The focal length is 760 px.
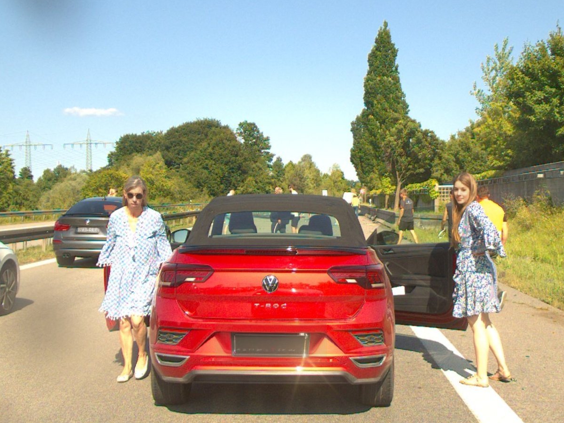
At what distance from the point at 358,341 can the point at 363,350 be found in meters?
0.07

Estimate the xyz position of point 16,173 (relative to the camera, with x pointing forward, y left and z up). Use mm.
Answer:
(70755, 24141, 3329)

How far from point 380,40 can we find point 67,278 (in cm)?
5161

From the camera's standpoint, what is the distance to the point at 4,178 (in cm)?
7084

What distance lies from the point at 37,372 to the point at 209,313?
2.52m

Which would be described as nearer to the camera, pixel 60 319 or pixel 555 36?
pixel 60 319

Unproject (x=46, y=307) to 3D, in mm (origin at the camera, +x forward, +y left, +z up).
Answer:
(10847, 3278, -1274)

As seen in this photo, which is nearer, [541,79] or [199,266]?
[199,266]

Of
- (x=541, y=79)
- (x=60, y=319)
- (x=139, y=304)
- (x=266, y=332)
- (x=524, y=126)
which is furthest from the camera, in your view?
(x=524, y=126)

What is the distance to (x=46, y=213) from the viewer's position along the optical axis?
188ft

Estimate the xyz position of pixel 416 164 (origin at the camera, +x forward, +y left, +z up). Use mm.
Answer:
(51588, -9182, 3092)

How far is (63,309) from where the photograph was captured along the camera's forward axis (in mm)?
10627

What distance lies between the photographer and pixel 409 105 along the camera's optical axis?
6315 cm

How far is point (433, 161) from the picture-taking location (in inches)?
1978

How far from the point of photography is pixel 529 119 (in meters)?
29.6

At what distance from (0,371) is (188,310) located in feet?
8.54

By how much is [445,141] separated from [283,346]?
4887cm

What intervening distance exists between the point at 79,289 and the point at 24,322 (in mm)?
3229

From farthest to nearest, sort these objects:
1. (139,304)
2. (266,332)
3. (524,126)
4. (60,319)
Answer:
(524,126) > (60,319) > (139,304) > (266,332)

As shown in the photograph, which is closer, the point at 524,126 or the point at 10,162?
the point at 524,126

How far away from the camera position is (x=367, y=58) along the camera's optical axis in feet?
207

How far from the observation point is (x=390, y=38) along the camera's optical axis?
6282cm

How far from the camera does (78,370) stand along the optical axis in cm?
689
